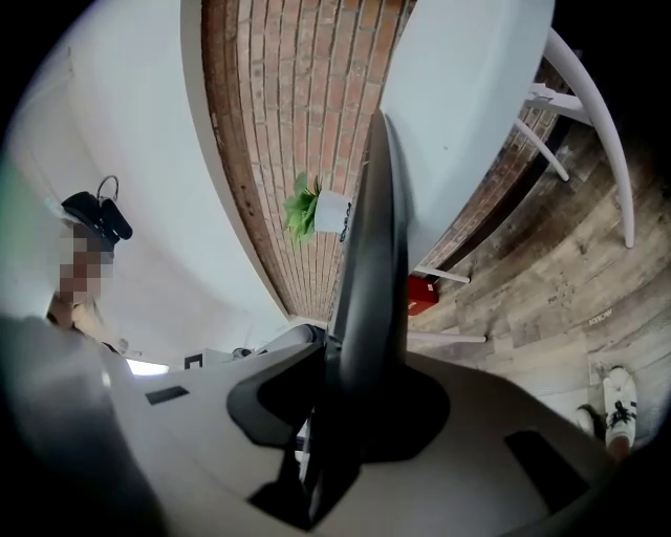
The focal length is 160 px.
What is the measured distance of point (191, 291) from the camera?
210.8 cm

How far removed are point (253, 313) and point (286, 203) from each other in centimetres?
304.0

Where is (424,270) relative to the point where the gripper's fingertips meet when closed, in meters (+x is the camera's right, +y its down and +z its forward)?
(0.445, -0.035, 0.659)

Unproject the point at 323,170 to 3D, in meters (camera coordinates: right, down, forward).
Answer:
(-0.067, -0.409, 0.614)

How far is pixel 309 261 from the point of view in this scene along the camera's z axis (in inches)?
47.97

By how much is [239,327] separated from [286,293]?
167.2 cm

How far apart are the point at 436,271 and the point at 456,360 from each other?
52.0cm

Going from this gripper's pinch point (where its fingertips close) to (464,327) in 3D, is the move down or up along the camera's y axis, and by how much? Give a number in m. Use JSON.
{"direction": "down", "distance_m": 0.286}

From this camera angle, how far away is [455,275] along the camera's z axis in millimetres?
758

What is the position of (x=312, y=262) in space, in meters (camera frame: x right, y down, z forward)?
(-0.205, -0.031, 1.227)

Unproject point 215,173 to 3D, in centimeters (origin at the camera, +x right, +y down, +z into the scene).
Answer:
(-57.3, -43.1, 56.3)

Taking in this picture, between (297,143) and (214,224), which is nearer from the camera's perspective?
(297,143)

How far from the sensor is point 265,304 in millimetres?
2071

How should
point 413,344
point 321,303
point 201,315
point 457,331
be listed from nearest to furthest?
1. point 457,331
2. point 413,344
3. point 321,303
4. point 201,315

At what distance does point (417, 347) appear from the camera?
109.6 centimetres

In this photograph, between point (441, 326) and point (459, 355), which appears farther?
point (441, 326)

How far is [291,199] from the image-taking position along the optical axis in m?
0.36

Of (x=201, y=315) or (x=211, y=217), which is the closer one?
(x=211, y=217)

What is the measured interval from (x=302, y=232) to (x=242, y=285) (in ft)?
5.35

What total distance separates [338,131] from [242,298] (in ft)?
7.68

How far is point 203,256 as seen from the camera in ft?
3.98

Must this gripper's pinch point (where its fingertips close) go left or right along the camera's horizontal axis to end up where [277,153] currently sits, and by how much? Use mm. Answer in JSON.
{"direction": "left", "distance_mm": 257}

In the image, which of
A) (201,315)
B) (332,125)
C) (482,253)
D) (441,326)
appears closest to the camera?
(332,125)

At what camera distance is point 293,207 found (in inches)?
13.84

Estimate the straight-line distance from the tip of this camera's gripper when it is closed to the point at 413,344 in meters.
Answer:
1.36

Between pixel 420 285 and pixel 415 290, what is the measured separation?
0.198 ft

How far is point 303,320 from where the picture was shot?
2.78 metres
